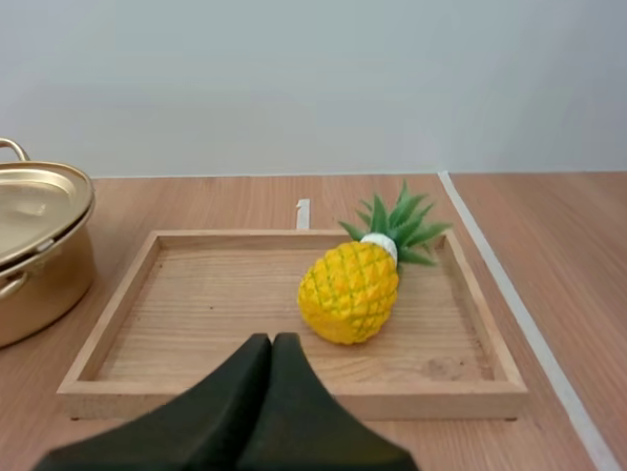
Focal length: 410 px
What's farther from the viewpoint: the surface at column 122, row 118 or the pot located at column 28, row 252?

surface at column 122, row 118

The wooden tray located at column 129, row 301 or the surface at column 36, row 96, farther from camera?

surface at column 36, row 96

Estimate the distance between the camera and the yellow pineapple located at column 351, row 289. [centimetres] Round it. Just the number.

24

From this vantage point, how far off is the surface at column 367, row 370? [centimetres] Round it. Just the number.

25

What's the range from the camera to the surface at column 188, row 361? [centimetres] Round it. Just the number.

26

